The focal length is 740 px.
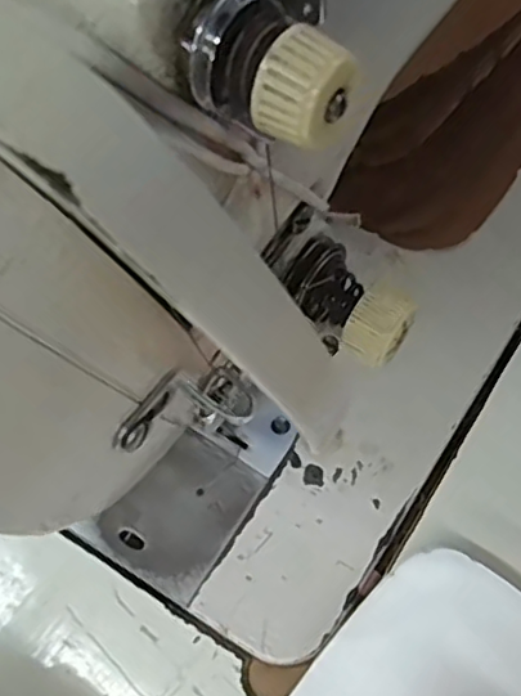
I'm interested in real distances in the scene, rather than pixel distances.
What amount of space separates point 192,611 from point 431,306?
0.486ft

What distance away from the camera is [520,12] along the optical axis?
278mm

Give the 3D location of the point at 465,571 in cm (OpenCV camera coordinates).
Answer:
(7.2, 7.8, 24.9)

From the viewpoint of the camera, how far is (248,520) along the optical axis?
288mm

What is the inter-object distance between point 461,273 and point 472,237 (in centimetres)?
1.7

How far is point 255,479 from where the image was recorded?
29.2 centimetres

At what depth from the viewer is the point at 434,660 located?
0.24 metres

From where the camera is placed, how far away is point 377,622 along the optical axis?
25.3cm

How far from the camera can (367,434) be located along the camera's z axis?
0.29 m

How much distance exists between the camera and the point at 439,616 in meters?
0.25

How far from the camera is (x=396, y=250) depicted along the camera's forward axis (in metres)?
0.31

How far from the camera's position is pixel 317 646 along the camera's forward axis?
0.27 meters

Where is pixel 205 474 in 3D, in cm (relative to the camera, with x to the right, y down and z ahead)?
(-1.9, 4.9, 29.8)

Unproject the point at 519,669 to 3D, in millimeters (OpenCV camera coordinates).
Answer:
(87, 108, 236)

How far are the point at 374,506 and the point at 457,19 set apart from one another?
0.629ft
